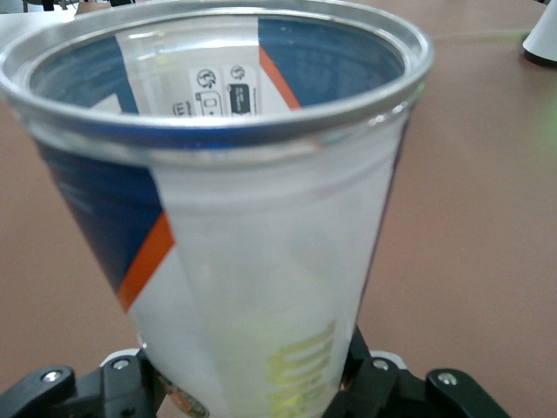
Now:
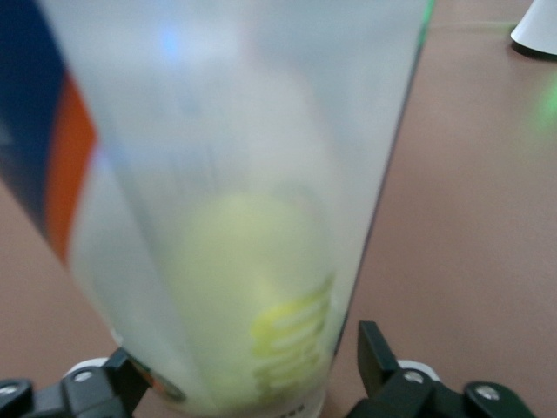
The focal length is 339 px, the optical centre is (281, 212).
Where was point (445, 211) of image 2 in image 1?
[460, 229]
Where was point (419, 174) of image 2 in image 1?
[433, 192]
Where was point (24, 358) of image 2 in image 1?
hidden
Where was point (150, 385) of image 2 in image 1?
on the gripper
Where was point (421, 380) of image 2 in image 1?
on the gripper
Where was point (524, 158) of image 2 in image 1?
[538, 173]
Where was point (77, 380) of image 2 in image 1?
on the gripper
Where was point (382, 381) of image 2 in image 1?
on the gripper
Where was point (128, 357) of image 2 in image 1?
on the gripper
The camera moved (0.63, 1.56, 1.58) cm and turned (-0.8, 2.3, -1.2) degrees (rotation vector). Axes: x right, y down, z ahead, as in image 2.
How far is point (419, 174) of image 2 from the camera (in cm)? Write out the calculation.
Same point in image 1: (433, 192)
Lens distortion: small
With the camera's turn undone = (433, 192) rotated by (0.8, -2.3, 1.2) degrees = (417, 191)
Shift in y = 191 - 174 = 17 px
Pixels from centre = 191 - 212 = -21 px
Depth = (focal length × move down - pixels from centre × move ahead) / shift = (339 × 1.56 - (-21) × 1.58) / 17 = (528.84 - (-33.18)) / 17 = 562.02 / 17 = 33.1 cm
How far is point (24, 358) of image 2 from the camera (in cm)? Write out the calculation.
Same point in image 1: hidden, so can't triangulate
Depth by eye ≈ 20.0 cm
